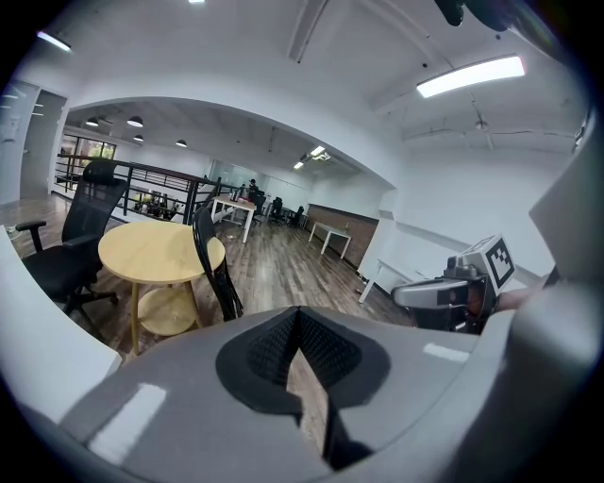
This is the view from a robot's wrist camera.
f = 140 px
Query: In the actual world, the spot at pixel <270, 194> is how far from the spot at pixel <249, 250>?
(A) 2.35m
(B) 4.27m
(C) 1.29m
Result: B
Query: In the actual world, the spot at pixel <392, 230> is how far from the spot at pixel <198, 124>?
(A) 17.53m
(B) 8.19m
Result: B
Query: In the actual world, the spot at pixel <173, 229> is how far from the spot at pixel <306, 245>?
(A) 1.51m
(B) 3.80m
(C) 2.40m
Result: B
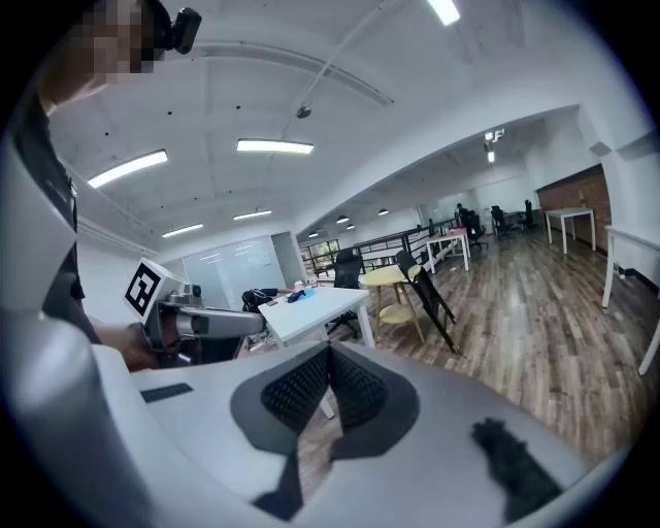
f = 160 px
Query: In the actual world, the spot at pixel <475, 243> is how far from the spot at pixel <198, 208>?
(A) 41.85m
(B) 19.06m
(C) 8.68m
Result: C
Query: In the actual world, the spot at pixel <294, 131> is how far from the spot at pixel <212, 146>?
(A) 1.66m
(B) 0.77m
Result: A
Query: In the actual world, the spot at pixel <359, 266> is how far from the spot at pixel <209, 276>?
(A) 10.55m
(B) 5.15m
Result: B
